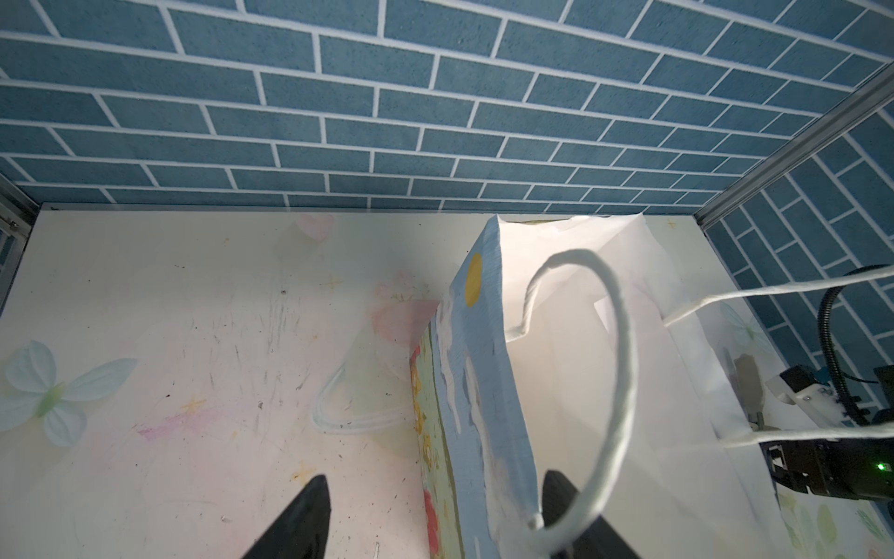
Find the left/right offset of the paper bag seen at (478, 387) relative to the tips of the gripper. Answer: 1.0 inches to the right
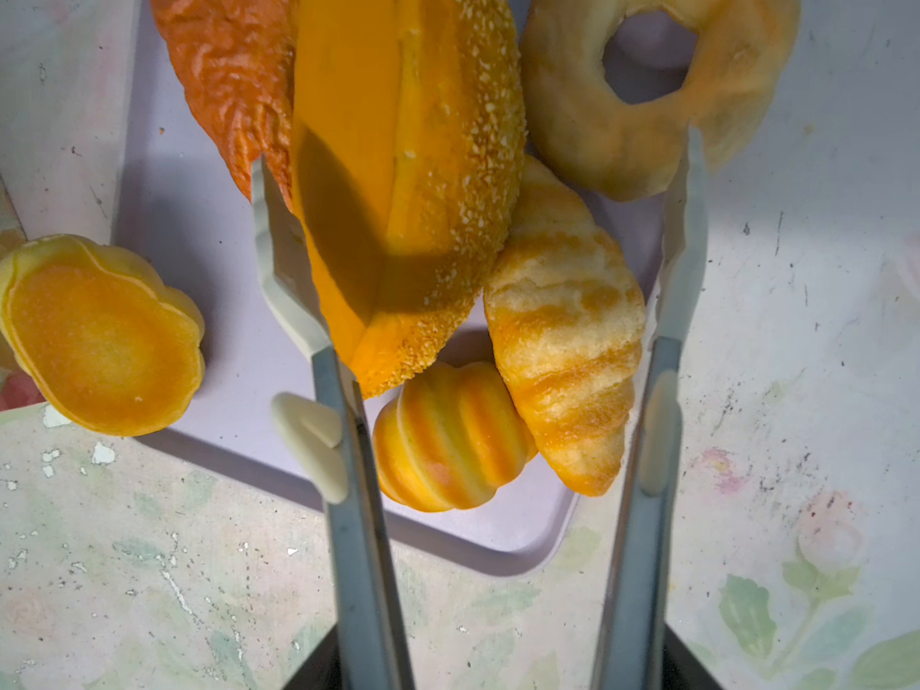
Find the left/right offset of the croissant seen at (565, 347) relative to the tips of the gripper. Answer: 1.2 inches to the right
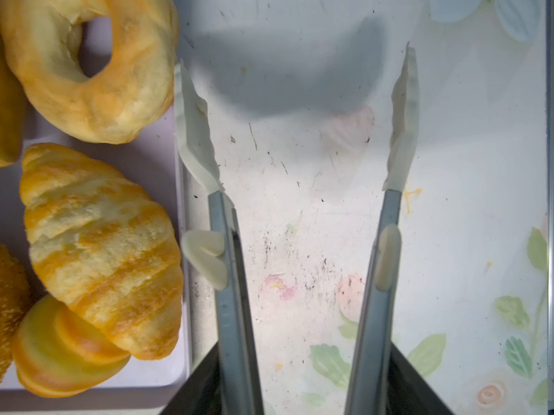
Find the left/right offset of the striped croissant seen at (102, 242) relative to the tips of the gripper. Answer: 4.1 inches to the left
